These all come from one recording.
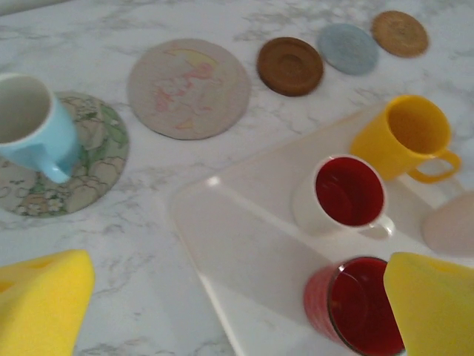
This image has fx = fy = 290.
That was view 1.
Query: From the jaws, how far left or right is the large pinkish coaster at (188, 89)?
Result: 7.8 cm to the left
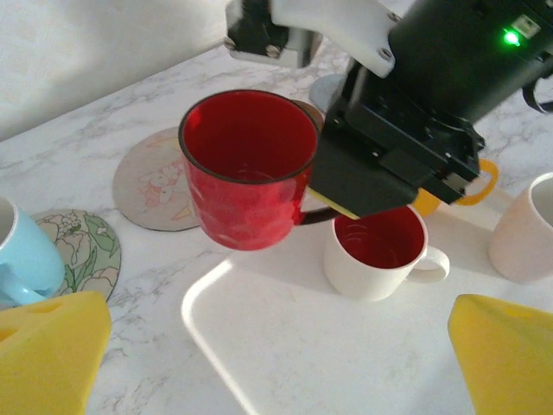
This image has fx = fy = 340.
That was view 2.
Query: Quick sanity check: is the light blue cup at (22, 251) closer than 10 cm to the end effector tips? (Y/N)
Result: N
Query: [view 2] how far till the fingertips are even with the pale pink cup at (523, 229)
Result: roughly 18.5 cm
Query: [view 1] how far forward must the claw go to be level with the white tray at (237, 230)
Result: roughly 21.4 cm
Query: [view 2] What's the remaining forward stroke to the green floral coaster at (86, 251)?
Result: roughly 23.6 cm
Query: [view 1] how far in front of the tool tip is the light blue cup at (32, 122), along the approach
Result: roughly 24.1 cm
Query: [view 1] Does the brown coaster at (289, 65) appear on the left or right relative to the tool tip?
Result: right
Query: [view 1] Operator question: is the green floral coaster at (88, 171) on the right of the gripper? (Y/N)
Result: N
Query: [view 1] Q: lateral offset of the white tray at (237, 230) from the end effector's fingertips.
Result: 0.3 cm to the left
